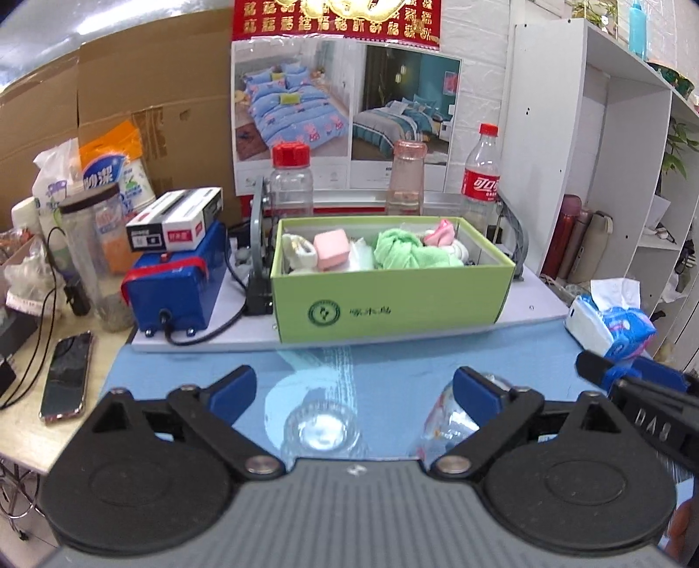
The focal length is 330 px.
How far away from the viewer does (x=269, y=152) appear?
1.648 feet

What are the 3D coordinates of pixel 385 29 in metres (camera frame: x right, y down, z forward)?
(0.042, -0.446, 0.422)

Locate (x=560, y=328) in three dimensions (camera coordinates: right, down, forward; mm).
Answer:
(297, 56, 419)

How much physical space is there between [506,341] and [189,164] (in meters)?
0.581

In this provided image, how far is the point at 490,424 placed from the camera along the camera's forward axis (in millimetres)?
75

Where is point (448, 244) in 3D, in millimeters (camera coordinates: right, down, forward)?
(114, -60, 408)

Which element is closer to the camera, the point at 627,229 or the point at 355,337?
the point at 355,337

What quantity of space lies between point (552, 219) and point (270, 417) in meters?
0.512

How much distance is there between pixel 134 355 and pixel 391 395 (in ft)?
1.040

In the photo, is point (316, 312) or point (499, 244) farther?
point (499, 244)

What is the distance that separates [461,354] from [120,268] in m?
0.456

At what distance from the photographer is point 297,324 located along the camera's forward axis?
0.344 m

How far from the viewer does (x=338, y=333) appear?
360 mm

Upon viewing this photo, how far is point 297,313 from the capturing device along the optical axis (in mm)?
336

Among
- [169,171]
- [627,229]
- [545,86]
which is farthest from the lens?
[627,229]

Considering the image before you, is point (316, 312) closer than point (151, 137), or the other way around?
point (316, 312)

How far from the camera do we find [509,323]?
0.415 m

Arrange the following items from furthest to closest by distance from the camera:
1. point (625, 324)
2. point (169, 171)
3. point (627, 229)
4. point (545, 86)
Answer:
point (627, 229)
point (169, 171)
point (545, 86)
point (625, 324)

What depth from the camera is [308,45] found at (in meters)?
0.414

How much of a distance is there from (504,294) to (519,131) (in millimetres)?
365

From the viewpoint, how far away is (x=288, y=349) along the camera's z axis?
14.55 inches

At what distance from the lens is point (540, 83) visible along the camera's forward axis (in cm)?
42.2

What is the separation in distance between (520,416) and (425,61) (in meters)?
0.589
